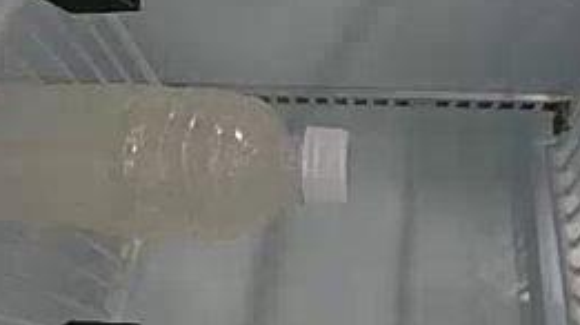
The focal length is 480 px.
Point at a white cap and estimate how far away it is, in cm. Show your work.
Pixel: (323, 152)
Opposite edges: (324, 127), (324, 201)
Apparent size = 201 - 127 = 74 px
Actual size ≈ 2.8 cm
Depth = focal length × actual size / apparent size = 480 × 2.8 / 74 = 18.2 cm
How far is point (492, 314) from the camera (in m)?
0.304
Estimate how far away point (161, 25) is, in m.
0.300
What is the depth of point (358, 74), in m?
0.320
